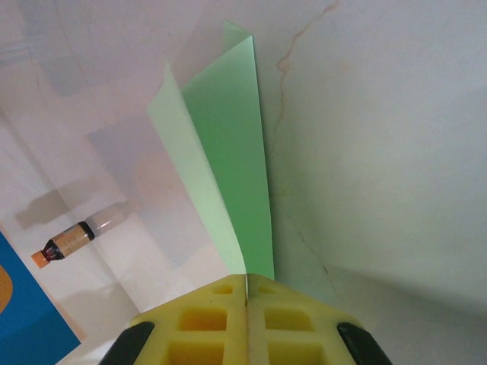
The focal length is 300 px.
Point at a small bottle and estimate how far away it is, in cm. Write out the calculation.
Position in the image: (70, 242)
Opposite edges: (76, 224), (87, 242)
Size in pixels = √((87 − 76)² + (242 − 224)²) = 21 px
Actual size ≈ 4.1 cm
Distance = focal length × actual size / size in pixels = 300 × 4.1 / 21 = 58.6 cm
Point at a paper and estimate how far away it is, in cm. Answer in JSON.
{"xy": [208, 125], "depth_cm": 11.7}
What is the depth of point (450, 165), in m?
0.065
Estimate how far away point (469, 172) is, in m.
0.063
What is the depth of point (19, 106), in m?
0.449
